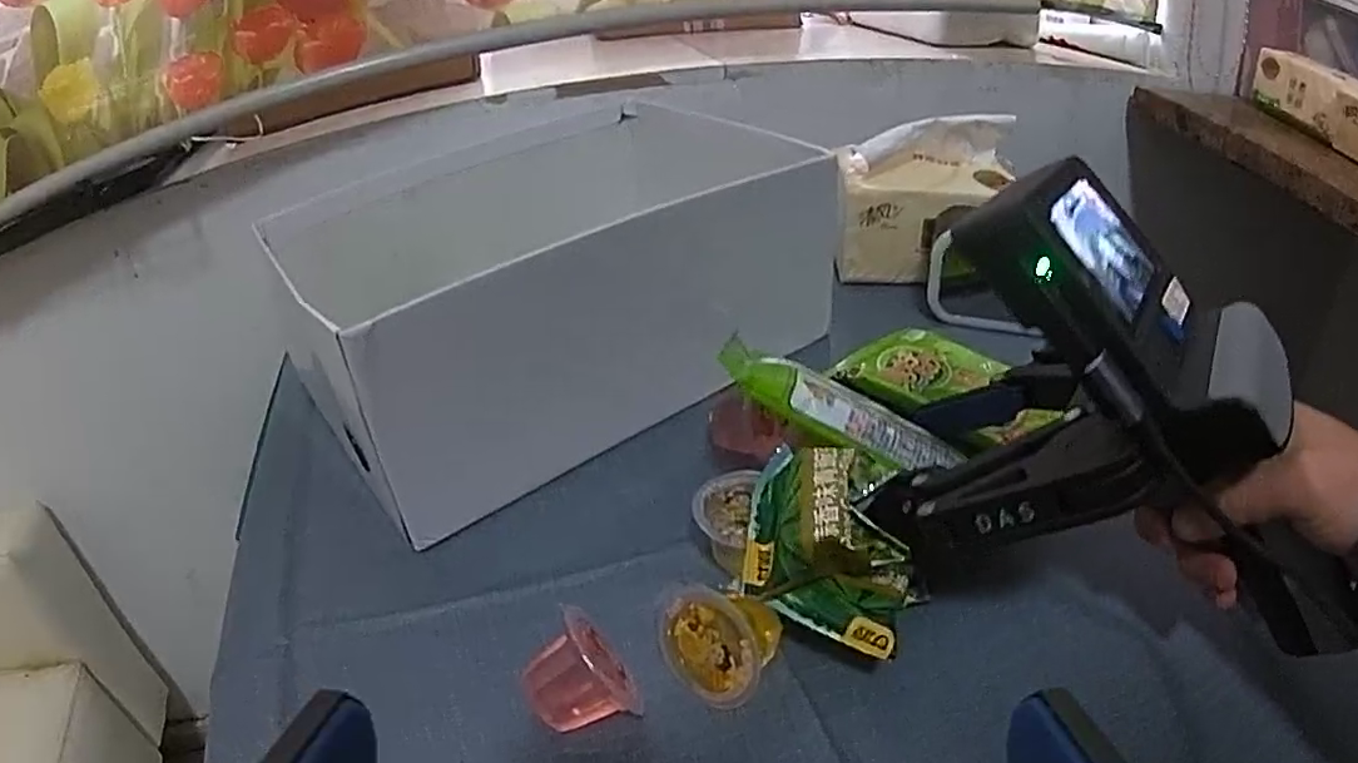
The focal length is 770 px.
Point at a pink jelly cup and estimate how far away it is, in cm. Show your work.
Position in the image: (574, 683)
Edge pixels: (533, 712), (613, 653)
Size in the image = √((613 − 533)² + (712 − 653)²) = 99 px
Physical size ≈ 3.8 cm
Depth = focal length × physical size / size in the image = 770 × 3.8 / 99 = 29.6 cm
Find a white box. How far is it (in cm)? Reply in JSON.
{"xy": [511, 305], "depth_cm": 31.5}
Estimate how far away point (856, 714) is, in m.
0.275
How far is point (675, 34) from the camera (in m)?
0.704
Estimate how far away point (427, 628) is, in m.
0.313
